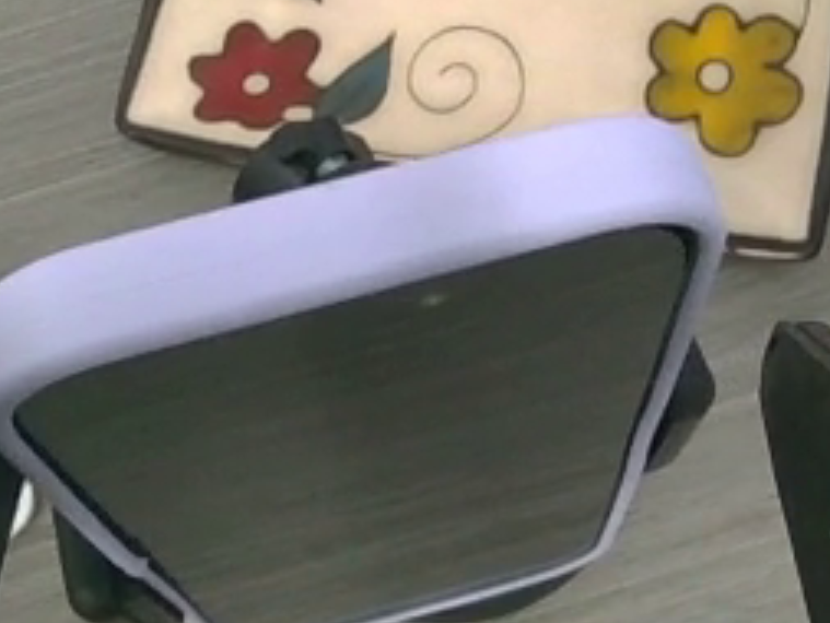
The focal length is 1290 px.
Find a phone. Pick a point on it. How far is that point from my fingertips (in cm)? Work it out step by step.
Where the fingertips would meet: pixel (394, 350), depth ≈ 14.9 cm
Phone: pixel (342, 408), depth ≈ 13.8 cm
Ahead = object depth - fingertip depth = 13.8 - 14.9 = -1.1 cm
Right of the fingertips ≈ -0.5 cm
Down from the fingertips ≈ 0.5 cm
Straight-line distance = sqrt(ahead^2 + right^2 + down^2) = sqrt((-1.1)^2 + (-0.5)^2 + 0.5^2) = 1.3 cm
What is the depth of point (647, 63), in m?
0.39
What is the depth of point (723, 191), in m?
0.36
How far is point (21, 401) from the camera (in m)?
0.12
